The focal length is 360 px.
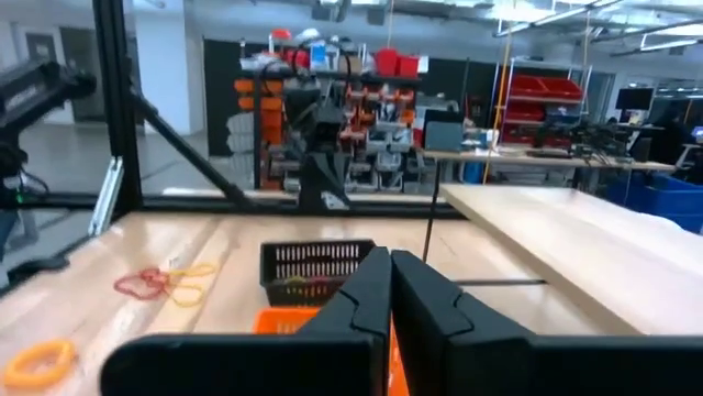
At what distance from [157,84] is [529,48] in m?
4.321

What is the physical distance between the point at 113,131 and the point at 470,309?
77.1 centimetres

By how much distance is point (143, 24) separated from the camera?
377.0cm

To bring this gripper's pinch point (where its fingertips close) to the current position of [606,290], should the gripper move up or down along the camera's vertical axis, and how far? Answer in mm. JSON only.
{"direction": "down", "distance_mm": 37}

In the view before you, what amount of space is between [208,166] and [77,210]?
271 mm

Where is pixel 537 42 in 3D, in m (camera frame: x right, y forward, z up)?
(2.215, 4.212, 1.880)

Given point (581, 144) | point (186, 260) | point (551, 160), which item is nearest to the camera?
point (186, 260)

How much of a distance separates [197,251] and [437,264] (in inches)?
15.17

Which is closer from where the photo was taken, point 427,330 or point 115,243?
point 427,330

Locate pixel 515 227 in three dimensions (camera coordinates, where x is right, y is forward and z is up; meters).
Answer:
(0.144, 0.311, -0.025)

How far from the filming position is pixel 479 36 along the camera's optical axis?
4.142 meters

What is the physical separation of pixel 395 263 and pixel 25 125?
90.8cm

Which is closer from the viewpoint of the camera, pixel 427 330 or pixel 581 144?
pixel 427 330

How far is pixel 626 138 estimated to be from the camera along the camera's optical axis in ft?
8.469

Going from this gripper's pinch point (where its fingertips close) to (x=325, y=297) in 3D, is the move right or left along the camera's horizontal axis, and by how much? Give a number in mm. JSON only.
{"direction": "left", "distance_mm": 42}

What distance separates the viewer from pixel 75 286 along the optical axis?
44.3cm

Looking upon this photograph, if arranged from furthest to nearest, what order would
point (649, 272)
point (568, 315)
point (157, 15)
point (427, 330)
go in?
1. point (157, 15)
2. point (568, 315)
3. point (649, 272)
4. point (427, 330)

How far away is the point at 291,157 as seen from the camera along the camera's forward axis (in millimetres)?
574

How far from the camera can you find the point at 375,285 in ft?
0.253

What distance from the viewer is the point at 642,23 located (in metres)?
4.083

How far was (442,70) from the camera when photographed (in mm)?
4124

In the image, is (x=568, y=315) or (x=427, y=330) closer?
(x=427, y=330)

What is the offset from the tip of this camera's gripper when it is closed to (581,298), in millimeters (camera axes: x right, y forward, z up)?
(130, 107, -43)

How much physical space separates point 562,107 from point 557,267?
4.172 metres

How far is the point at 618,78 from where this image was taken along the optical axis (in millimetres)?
4278

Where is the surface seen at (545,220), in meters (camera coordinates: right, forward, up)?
(0.181, 0.332, -0.020)

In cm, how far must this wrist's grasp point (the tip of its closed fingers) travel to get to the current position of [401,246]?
53.1
